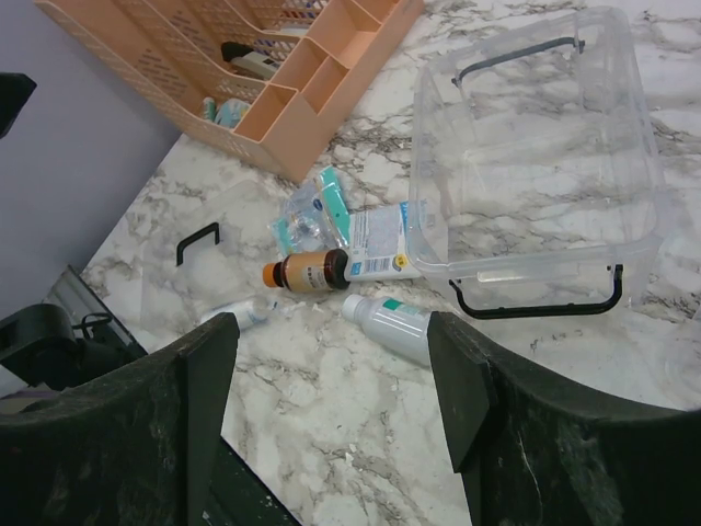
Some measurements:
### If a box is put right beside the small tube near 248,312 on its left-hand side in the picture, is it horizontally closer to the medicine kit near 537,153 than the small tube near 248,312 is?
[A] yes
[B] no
[B]

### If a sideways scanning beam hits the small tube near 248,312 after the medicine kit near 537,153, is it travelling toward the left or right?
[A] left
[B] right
[A]

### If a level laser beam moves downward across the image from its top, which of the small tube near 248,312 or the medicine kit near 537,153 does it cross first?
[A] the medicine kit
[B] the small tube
[A]

